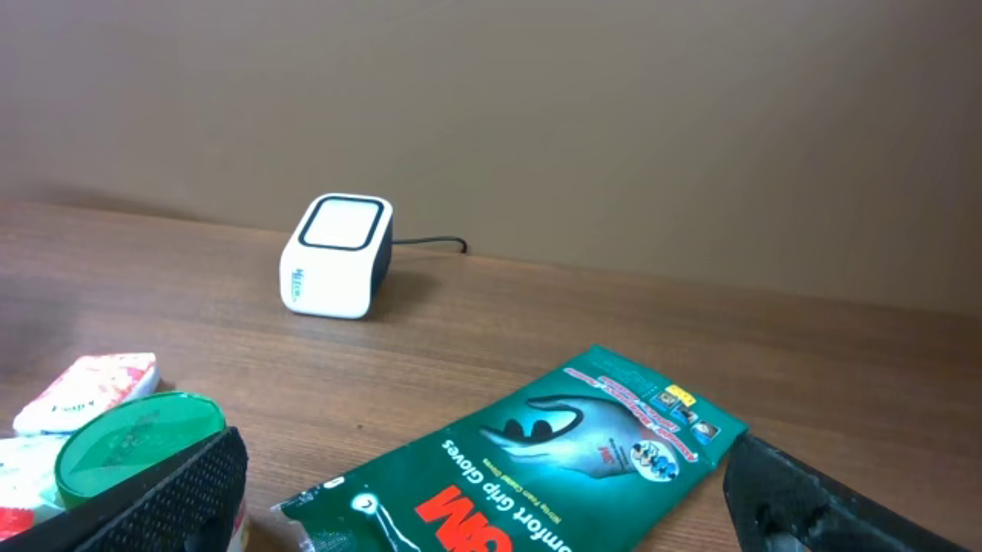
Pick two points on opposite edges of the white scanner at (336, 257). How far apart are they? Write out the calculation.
Physical size ≈ 13.5 cm
Edges: (313, 315), (361, 197)
Apparent size = √((361 − 313)² + (315 − 197)²) = 127 px
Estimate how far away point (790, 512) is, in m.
0.075
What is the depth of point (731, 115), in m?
0.525
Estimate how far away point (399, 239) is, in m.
0.654
